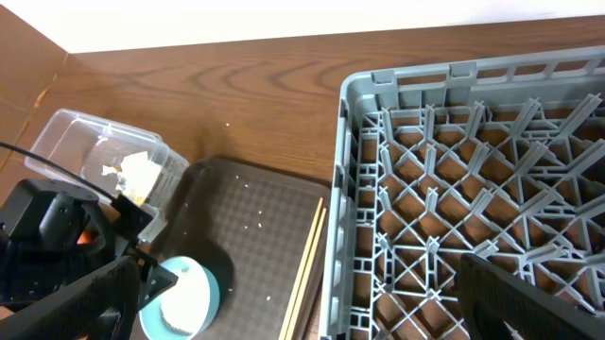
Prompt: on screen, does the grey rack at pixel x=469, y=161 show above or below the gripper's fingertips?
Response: The grey rack at pixel x=469, y=161 appears above the gripper's fingertips in the photo.

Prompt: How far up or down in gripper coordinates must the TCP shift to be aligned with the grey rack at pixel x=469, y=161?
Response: The gripper should go 9.0 centimeters down.

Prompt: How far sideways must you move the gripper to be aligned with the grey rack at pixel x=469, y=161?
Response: Roughly 22.6 centimeters right.

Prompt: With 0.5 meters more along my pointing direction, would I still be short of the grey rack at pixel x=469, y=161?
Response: no

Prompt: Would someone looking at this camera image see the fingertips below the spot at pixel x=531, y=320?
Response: No.

